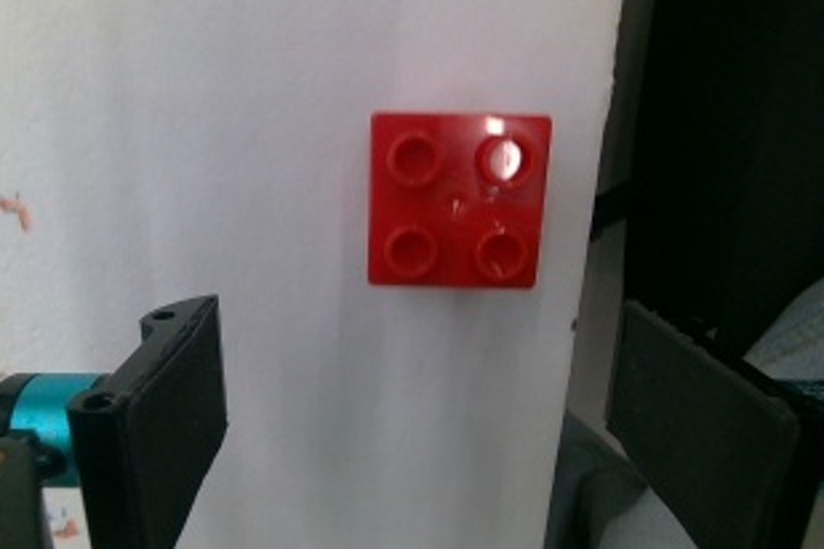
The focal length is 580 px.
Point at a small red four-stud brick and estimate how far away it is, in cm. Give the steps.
Location: (457, 198)
Endpoints: (369, 197), (542, 202)
Size in the image = sqrt((542 - 369)**2 + (202 - 197)**2) = 173 px
Real size ~ 3.1 cm
Depth = focal length * real size / size in the image = 580 * 3.1 / 173 = 10.4 cm
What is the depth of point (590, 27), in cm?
13.0
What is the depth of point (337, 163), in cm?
14.3
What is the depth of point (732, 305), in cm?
26.1
